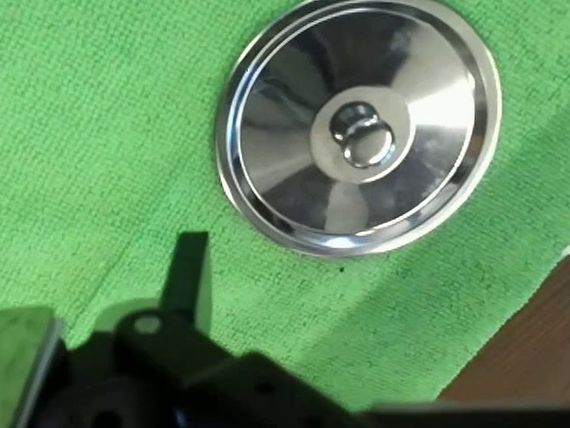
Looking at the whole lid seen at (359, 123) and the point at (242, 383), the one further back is the whole lid seen at (359, 123).
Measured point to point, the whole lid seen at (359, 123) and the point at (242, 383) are 14cm apart.
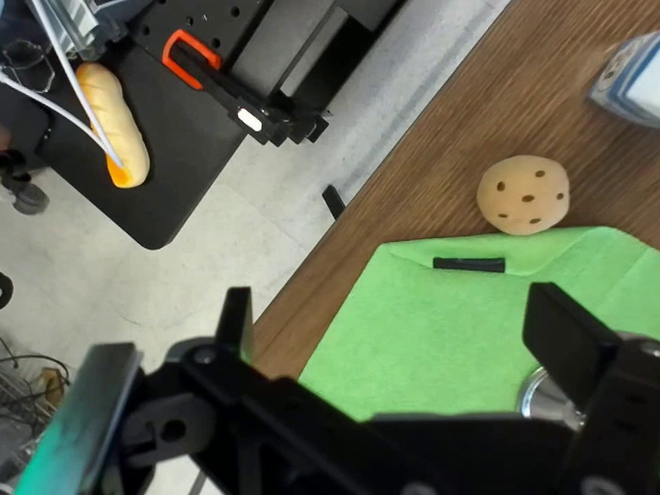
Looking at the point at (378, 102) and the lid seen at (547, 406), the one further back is the point at (378, 102).
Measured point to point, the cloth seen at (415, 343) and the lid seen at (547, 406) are 11cm apart.
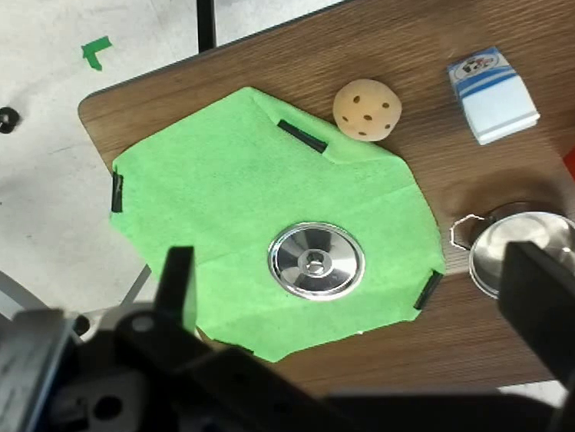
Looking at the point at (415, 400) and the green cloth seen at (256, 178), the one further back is the green cloth seen at (256, 178).
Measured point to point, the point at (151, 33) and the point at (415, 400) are 126cm apart.
